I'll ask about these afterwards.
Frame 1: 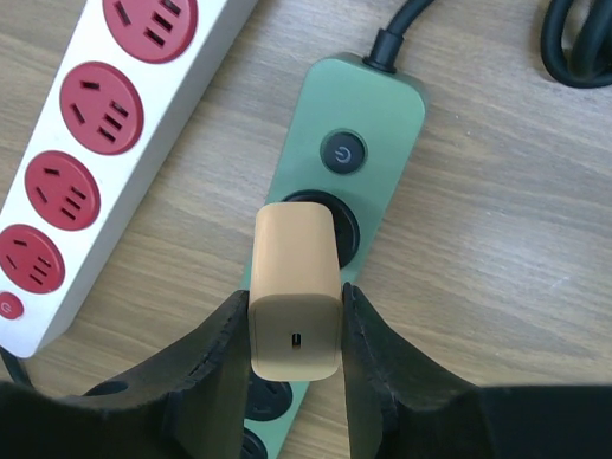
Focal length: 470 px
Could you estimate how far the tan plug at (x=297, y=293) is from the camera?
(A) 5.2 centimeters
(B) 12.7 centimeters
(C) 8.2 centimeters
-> B
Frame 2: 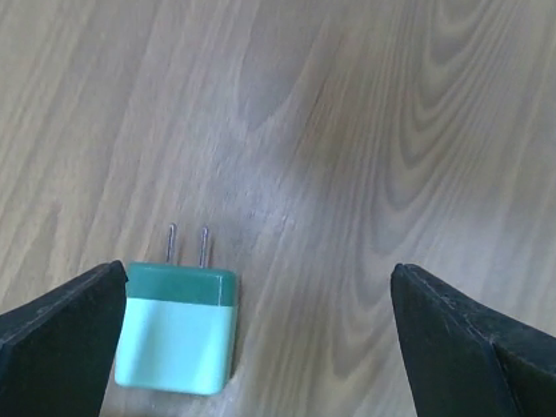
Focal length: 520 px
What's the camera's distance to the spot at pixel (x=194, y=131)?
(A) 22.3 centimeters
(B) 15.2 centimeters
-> A
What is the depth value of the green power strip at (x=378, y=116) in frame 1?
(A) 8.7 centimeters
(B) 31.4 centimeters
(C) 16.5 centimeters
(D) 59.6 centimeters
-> C
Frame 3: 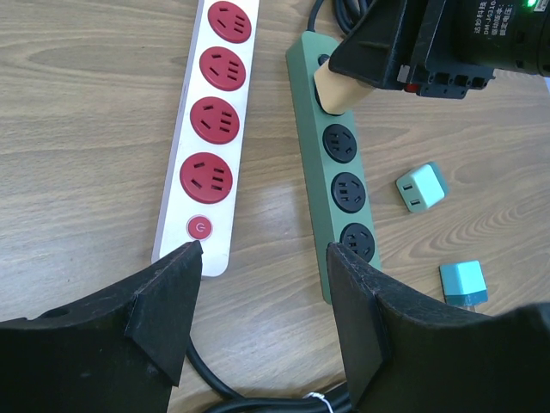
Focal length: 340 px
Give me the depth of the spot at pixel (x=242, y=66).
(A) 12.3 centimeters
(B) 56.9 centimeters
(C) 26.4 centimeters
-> C
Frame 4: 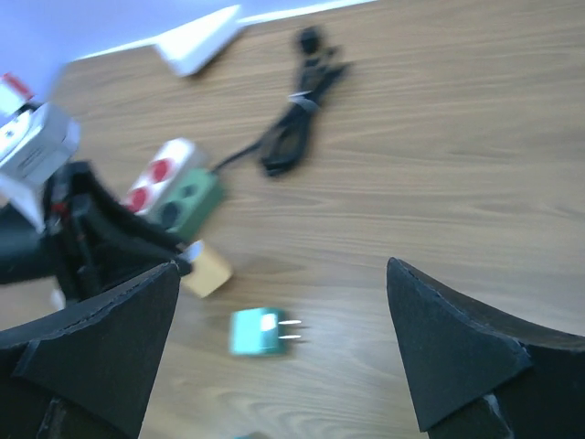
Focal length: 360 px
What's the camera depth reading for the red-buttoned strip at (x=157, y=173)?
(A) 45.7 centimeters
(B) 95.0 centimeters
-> A
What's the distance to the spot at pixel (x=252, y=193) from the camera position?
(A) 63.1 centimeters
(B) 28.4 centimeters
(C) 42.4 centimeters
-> C
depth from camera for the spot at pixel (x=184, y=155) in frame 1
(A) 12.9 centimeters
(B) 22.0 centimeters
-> B
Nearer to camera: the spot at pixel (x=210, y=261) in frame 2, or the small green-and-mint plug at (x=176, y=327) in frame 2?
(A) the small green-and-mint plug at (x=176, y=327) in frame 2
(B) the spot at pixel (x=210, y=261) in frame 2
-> A
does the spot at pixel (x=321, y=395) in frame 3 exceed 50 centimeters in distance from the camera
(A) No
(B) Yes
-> A
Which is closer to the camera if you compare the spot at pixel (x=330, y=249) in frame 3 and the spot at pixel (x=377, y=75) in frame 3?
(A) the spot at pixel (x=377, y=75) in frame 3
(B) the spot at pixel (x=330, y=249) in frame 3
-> B
